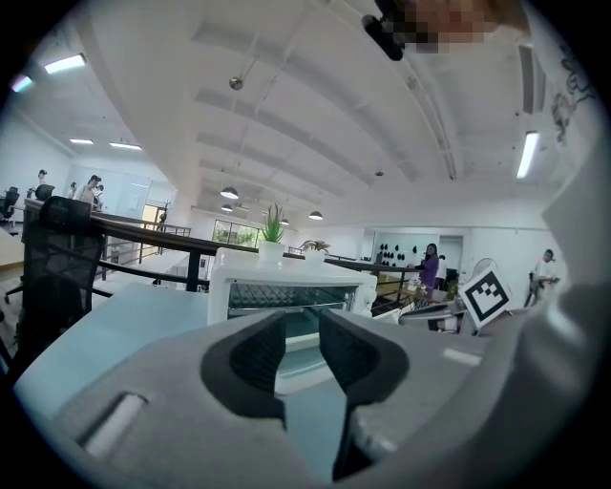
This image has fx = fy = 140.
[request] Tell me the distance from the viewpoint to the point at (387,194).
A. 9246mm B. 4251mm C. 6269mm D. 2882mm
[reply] B
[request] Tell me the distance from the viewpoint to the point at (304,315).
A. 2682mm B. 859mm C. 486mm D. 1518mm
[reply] C
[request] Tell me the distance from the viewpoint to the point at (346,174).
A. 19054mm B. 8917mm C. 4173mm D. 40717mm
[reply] C
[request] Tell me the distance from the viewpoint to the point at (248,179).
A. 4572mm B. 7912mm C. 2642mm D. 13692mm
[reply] A
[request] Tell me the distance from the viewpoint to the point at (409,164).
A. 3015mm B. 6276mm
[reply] A
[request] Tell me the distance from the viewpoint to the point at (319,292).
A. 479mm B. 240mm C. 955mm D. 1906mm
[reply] A
